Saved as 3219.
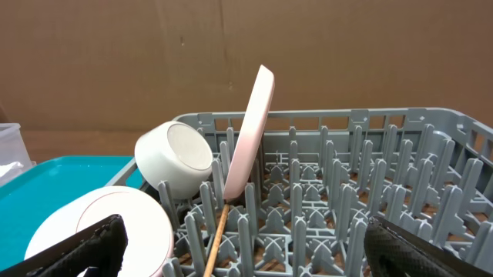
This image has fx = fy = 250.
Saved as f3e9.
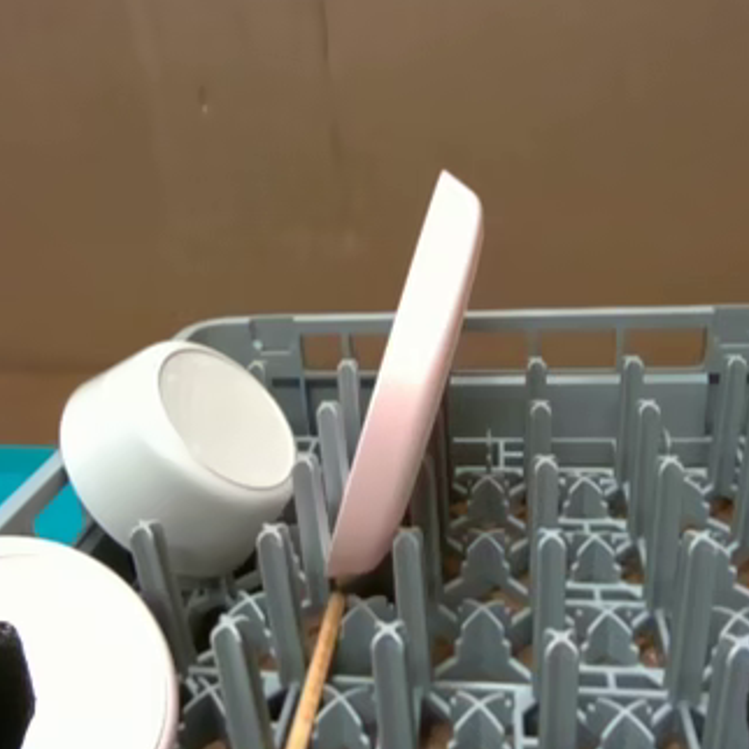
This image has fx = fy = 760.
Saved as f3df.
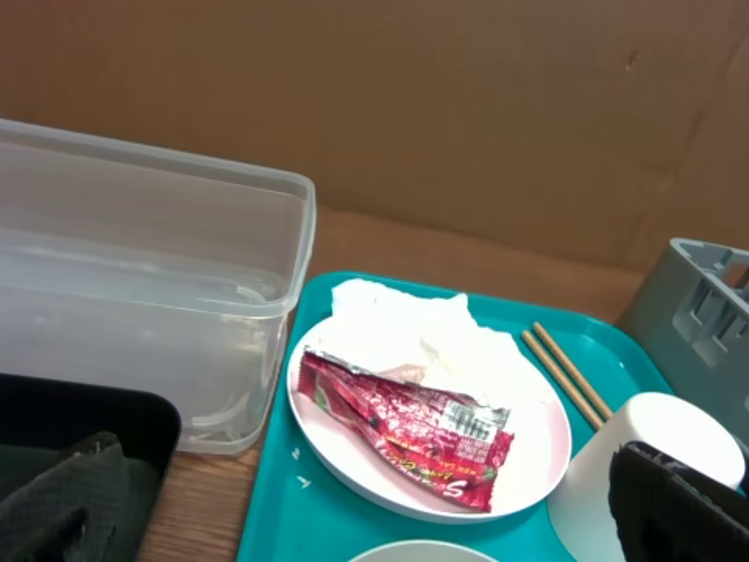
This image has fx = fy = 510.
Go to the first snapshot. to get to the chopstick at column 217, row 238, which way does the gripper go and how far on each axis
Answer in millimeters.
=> left: 32, down: 160 and forward: 146
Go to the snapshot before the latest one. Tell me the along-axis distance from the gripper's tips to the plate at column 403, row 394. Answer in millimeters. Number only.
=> 164
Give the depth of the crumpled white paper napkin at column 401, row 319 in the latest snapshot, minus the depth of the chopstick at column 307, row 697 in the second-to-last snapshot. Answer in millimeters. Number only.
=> 80
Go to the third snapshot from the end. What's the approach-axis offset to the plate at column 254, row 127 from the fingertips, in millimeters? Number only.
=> 170
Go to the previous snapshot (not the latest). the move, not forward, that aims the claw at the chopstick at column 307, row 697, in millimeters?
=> left: 32 and down: 160
